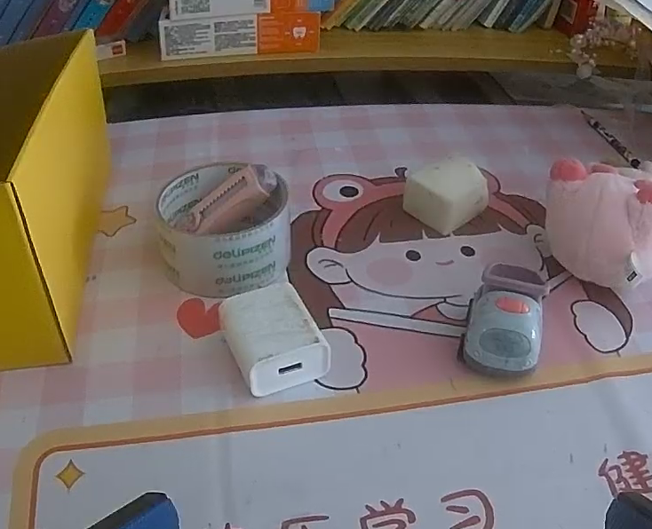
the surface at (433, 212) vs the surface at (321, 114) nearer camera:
the surface at (433, 212)
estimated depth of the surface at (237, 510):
276 mm
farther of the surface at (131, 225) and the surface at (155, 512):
the surface at (131, 225)
